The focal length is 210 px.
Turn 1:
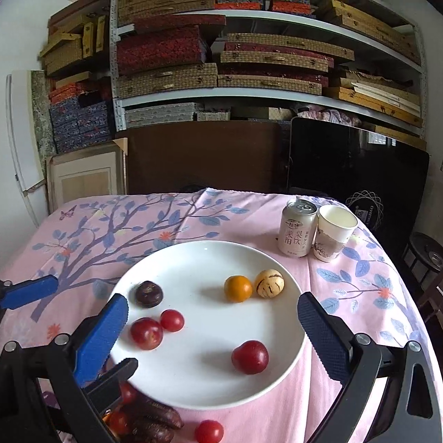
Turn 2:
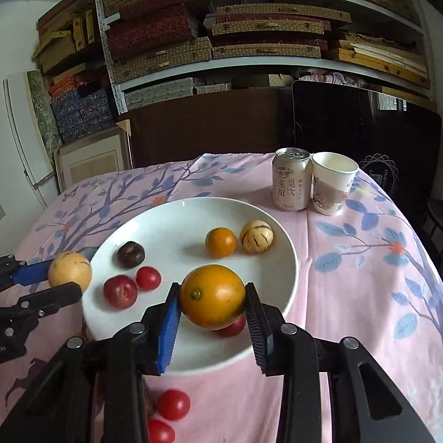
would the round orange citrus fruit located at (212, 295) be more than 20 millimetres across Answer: yes
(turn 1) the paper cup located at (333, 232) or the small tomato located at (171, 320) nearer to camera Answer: the small tomato
